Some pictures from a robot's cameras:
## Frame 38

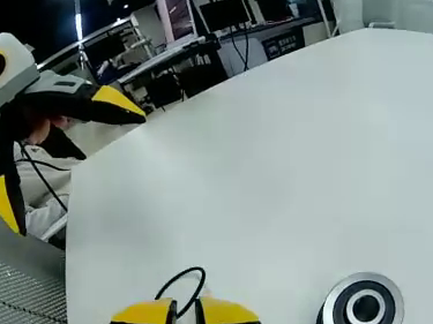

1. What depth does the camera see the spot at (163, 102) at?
~319.7 cm
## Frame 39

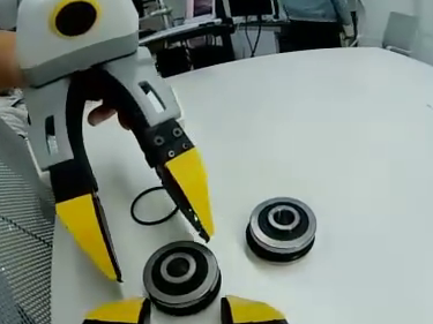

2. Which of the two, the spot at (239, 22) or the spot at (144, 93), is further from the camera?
the spot at (239, 22)
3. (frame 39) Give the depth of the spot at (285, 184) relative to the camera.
~19.2 cm
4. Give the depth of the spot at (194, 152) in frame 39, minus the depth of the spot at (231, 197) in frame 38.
-7.0 cm
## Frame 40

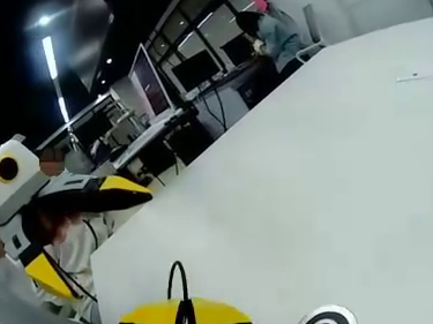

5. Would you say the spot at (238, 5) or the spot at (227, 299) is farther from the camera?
the spot at (238, 5)
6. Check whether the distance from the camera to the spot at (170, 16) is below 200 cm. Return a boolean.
false
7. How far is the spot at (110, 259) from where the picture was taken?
~40.0 cm
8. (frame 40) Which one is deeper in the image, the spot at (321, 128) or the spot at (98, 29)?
the spot at (98, 29)
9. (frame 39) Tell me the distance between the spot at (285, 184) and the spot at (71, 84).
~17.3 cm
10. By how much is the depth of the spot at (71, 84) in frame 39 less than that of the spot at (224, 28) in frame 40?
338.6 cm
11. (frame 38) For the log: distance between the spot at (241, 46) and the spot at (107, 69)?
~219.2 cm
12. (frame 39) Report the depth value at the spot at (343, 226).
~14.9 cm
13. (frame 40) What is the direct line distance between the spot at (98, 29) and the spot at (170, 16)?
~407.4 cm
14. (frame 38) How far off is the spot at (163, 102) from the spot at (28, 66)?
~316.9 cm
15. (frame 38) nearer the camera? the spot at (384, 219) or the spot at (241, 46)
the spot at (384, 219)
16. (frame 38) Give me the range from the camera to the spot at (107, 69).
~311.4 cm
